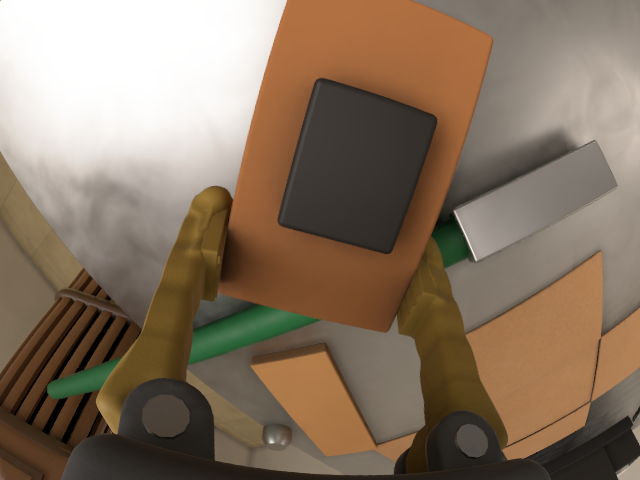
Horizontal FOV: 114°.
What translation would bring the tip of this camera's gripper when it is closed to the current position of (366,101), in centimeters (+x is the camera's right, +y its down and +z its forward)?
(1.4, -3.7, -5.6)

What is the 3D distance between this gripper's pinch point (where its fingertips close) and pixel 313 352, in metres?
0.15

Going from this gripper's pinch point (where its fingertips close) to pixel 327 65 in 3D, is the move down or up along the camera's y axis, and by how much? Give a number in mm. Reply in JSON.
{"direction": "up", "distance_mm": 54}

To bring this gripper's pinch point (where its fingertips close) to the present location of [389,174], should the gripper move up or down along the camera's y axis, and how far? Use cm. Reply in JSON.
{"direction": "up", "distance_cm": 1.8}

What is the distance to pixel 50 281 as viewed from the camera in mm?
1232

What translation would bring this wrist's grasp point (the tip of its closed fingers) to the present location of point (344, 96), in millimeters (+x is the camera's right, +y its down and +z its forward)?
(8, -38, -56)

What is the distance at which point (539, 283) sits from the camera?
23.4 cm

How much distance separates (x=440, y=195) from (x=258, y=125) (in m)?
0.06

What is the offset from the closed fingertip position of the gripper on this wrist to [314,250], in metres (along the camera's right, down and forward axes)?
(-0.001, 0.003, -0.025)

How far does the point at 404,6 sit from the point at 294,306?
0.368ft

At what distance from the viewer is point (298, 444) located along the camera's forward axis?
0.37 m

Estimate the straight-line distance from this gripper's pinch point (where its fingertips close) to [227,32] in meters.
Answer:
0.12

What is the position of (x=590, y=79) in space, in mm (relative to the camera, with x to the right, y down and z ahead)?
(188, -111, 148)

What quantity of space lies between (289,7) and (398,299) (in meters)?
0.11

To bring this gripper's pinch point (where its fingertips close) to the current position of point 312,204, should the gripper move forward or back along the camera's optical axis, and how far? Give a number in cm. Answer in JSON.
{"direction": "back", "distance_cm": 4.6}

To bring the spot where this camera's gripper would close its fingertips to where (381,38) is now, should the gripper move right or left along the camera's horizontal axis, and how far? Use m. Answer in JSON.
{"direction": "right", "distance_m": 0.020}

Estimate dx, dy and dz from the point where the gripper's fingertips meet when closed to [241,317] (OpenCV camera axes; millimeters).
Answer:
(-55, 56, 88)

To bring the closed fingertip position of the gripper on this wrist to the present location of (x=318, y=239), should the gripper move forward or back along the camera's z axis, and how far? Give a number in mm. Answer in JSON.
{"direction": "back", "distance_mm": 26}

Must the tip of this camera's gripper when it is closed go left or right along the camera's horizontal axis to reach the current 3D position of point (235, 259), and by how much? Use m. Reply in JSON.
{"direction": "left", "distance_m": 0.029}

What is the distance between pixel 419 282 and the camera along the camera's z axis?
4.34 inches
